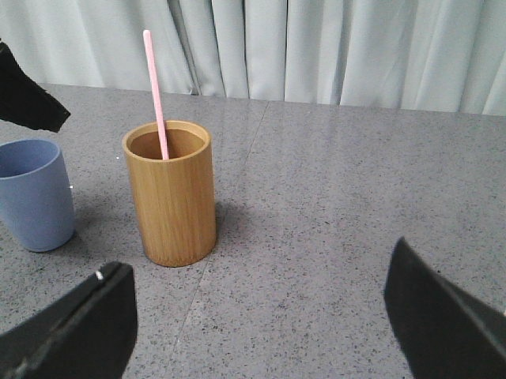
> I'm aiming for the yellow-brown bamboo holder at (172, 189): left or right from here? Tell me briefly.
Left, I think.
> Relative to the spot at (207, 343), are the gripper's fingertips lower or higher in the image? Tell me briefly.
In the image, the gripper's fingertips appear higher than the spot at (207, 343).
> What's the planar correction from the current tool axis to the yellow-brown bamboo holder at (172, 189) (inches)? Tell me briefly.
Go 2.9 inches left and 2.3 inches down.
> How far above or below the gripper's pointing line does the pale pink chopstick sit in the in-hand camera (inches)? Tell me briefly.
2.5 inches up in the wrist view.
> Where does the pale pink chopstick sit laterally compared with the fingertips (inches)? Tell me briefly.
Estimate: 3.8 inches left.
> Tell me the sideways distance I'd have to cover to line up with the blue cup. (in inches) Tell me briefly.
Just about 8.3 inches left.
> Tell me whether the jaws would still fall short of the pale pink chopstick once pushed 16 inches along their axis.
No
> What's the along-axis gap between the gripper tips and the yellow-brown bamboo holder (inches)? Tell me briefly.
The yellow-brown bamboo holder: 8.9 inches.
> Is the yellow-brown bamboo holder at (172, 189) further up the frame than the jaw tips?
Yes.
